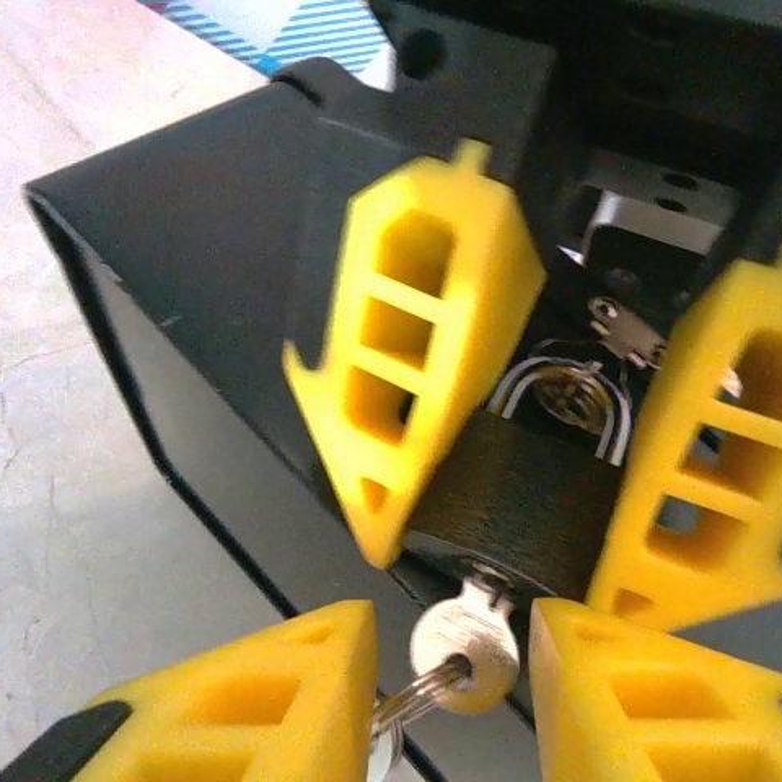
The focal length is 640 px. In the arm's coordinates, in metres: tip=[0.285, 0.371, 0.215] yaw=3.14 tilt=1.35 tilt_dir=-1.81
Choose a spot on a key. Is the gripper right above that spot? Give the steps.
Key: at (473, 644)
Where the gripper would land: (453, 634)
Offset right in the picture: about 0.004 m
Offset up in the picture: about 0.000 m
Picture right, in the arm's axes = (cos(yaw), sin(yaw)) = (cos(3.14), sin(3.14)) = (-1.000, 0.002)
Picture up, in the arm's axes = (-sin(yaw), cos(yaw)) = (-0.002, -1.000)
Move = offset right * picture right + offset up * picture up = 0.004 * (-1.000, 0.002) + 0.000 * (-0.002, -1.000) = (-0.004, 0.000) m
Goal = tip + move = (0.285, 0.371) + (-0.004, 0.000) = (0.281, 0.371) m
Distance to move = sqrt((-0.004)^2 + 0.000^2) = 0.004 m
Lined up (within 0.02 m)? 0.004 < 0.02, so yes
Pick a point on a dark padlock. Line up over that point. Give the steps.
Dark padlock: at (525, 489)
Where the gripper would land: (453, 634)
Offset right in the picture: about -0.002 m
Offset up in the picture: about 0.017 m
Picture right, in the arm's axes = (cos(yaw), sin(yaw)) = (cos(3.14), sin(3.14)) = (-1.000, 0.002)
Picture up, in the arm's axes = (-sin(yaw), cos(yaw)) = (-0.002, -1.000)
Move = offset right * picture right + offset up * picture up = -0.002 * (-1.000, 0.002) + 0.017 * (-0.002, -1.000) = (0.002, -0.017) m
Goal = tip + move = (0.285, 0.371) + (0.002, -0.017) = (0.287, 0.354) m
Distance to move = sqrt(0.002^2 + (-0.017)^2) = 0.017 m
Lined up already (within 0.02 m)? 0.017 < 0.02, so yes
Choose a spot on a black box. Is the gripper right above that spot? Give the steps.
Black box: at (191, 326)
Where the gripper would land: (453, 634)
Offset right in the picture: about -0.044 m
Offset up in the picture: about 0.059 m
Picture right, in the arm's axes = (cos(yaw), sin(yaw)) = (cos(3.14), sin(3.14)) = (-1.000, 0.002)
Picture up, in the arm's axes = (-sin(yaw), cos(yaw)) = (-0.002, -1.000)
Move = offset right * picture right + offset up * picture up = -0.044 * (-1.000, 0.002) + 0.059 * (-0.002, -1.000) = (0.044, -0.059) m
Goal = tip + move = (0.285, 0.371) + (0.044, -0.059) = (0.329, 0.312) m
Distance to move = sqrt(0.044^2 + (-0.059)^2) = 0.074 m
Lined up (within 0.02 m)? 0.074 >= 0.02, so no
